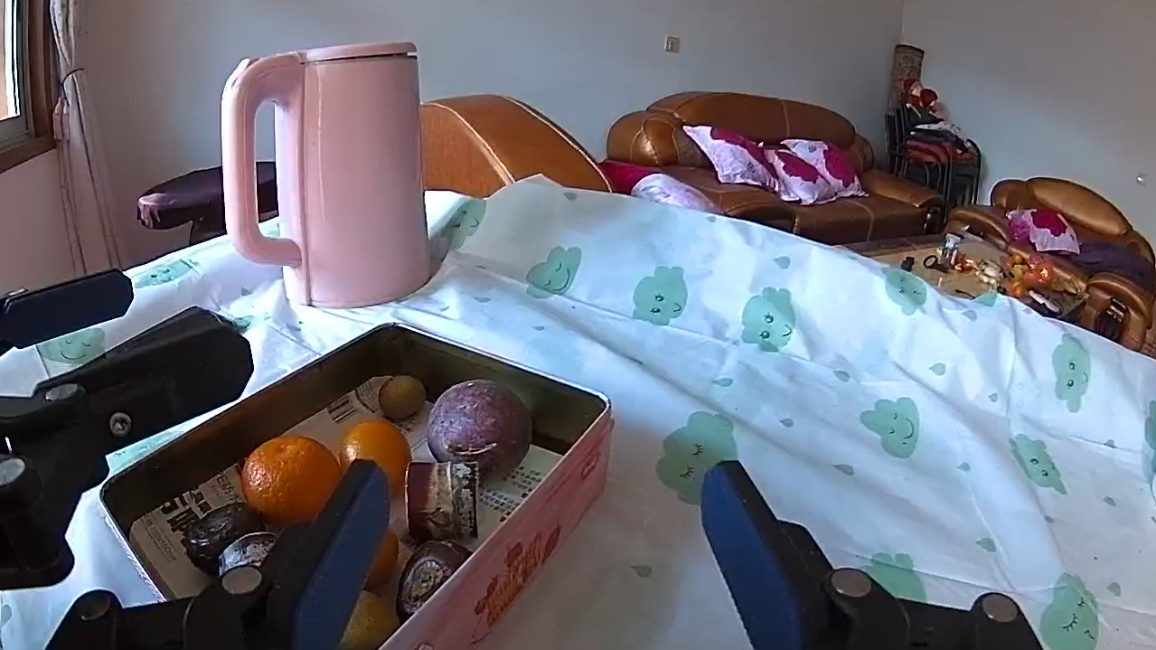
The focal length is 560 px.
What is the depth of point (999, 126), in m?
2.896
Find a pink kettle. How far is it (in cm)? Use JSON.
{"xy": [333, 173], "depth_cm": 40.1}
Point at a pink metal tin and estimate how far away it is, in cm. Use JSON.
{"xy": [520, 551], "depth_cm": 19.5}
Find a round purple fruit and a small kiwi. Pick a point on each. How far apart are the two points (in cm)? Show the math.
Round purple fruit: pixel (480, 422), depth ≈ 24.3 cm
Small kiwi: pixel (404, 396), depth ≈ 30.0 cm
Offset in the image plane ≈ 4.9 cm
Depth offset = 30.0 − 24.3 = 5.7 cm
Total distance = √(offset in the image plane² + depth offset²) = √(4.9² + 5.7²) = 7.5 cm
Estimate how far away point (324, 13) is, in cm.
194.4
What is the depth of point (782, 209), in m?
2.244
